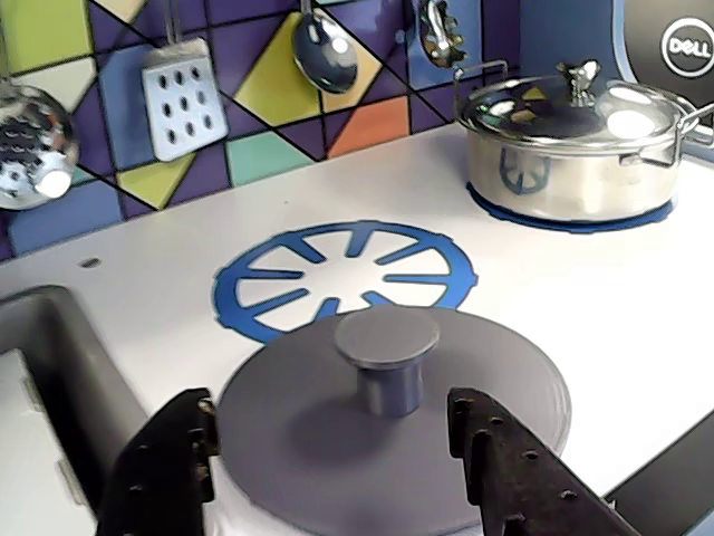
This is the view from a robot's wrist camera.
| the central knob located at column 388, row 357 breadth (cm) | 2.3 |
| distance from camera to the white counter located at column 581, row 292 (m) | 0.253 |
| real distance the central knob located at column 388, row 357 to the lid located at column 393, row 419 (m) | 0.020 |
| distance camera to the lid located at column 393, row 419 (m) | 0.190 |
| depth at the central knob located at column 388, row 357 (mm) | 179 |
